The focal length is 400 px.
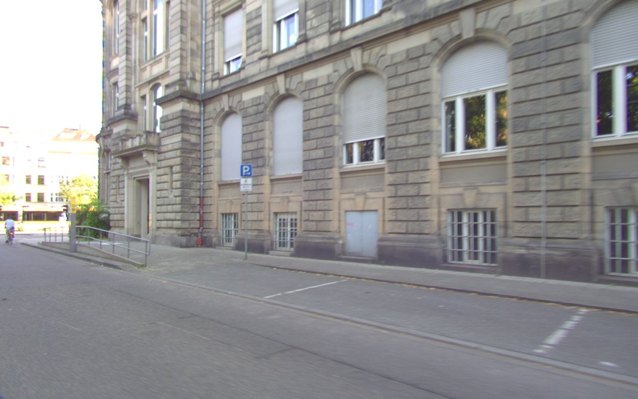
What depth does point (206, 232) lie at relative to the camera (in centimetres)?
1801

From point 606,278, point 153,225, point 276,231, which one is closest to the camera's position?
point 606,278

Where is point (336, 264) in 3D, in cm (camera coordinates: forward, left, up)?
(1243, -55, -199)

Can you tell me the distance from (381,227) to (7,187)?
85985 millimetres

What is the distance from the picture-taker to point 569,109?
879 centimetres

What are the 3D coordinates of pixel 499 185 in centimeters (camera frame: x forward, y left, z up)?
(985, -445, 33)

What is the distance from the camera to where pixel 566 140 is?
8763 mm

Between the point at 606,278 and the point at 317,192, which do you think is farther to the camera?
the point at 317,192

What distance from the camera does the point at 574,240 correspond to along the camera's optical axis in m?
8.66

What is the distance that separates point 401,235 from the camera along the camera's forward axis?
37.6 ft

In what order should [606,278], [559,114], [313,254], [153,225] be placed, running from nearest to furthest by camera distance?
[606,278], [559,114], [313,254], [153,225]

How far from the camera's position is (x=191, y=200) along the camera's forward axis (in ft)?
58.6

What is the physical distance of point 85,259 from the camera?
52.1 feet

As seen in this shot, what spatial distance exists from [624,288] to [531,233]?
201 centimetres

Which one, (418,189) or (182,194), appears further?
(182,194)

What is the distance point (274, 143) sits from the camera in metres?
15.7

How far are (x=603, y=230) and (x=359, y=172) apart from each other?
6.59 m

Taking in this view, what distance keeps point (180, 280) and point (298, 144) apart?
658 centimetres

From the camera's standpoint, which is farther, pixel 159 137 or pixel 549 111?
pixel 159 137

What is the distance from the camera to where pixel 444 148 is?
11091 mm

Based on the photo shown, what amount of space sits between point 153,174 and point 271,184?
6982mm

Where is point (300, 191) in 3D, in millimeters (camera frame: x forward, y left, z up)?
(14560, 684, 282)

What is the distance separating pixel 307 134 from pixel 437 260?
20.4 feet
